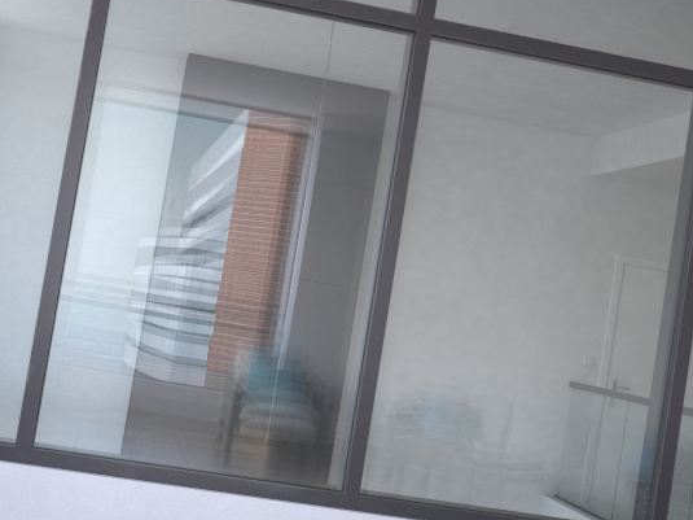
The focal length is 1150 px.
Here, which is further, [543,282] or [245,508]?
[543,282]

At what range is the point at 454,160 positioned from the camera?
4499 mm

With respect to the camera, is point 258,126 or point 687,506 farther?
point 687,506

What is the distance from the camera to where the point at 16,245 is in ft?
13.6

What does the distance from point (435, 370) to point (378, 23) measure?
1.35 meters

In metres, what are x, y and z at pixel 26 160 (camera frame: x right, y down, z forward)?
(-1.18, -0.37, 4.17)

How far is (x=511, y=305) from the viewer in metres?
4.53

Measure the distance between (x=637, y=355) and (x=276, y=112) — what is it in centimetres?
172

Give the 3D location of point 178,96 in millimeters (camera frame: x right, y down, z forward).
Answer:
(-634, -615, 4289)

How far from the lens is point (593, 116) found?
4.62m

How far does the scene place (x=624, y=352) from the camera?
4620 mm

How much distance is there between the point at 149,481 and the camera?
420 cm

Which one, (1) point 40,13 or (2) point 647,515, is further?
(2) point 647,515

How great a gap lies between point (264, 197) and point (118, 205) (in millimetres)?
552

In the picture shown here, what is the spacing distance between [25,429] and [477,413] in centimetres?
171

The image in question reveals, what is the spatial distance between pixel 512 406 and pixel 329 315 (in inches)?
31.7

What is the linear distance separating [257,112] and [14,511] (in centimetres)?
172

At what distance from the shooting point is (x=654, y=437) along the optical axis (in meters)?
4.64

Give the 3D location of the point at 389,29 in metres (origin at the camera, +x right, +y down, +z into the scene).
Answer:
(0.16, -0.89, 4.46)

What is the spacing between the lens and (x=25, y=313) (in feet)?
13.6

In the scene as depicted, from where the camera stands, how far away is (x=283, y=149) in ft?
14.3
